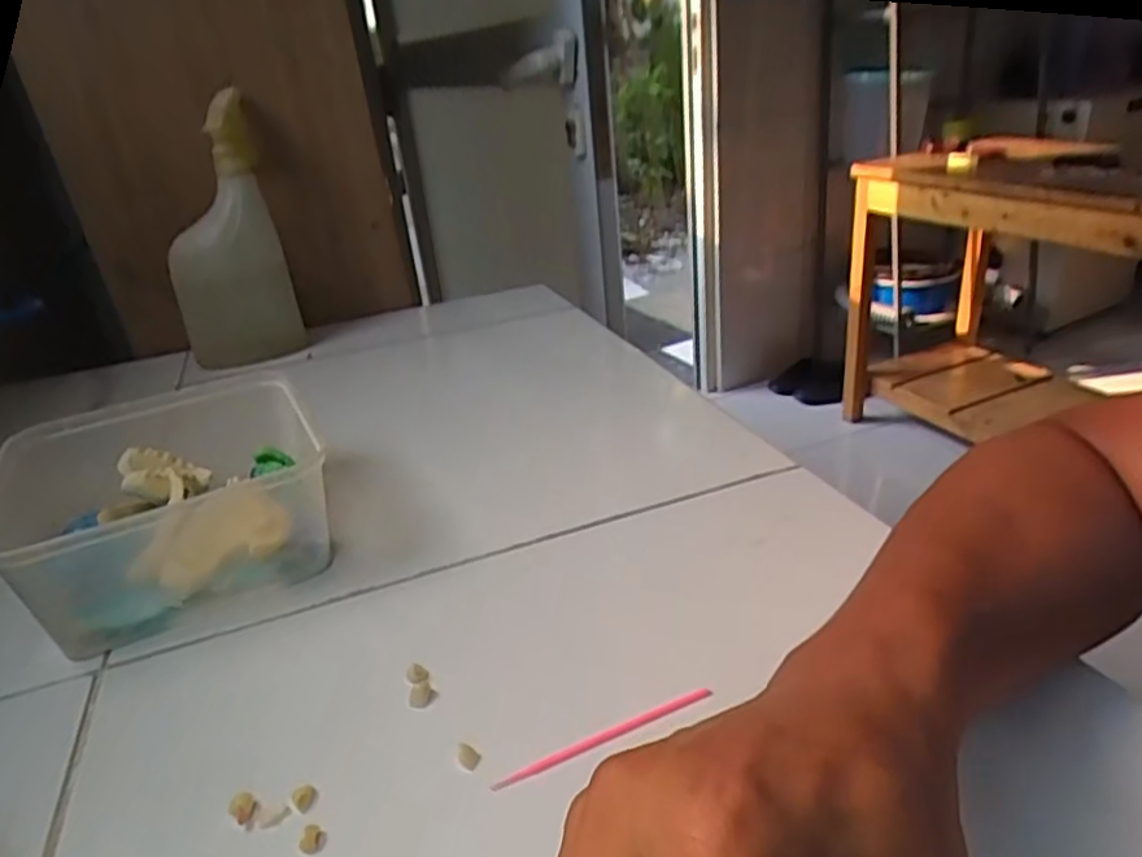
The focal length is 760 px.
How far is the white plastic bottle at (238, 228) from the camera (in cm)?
71.9
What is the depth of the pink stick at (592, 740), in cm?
30.2
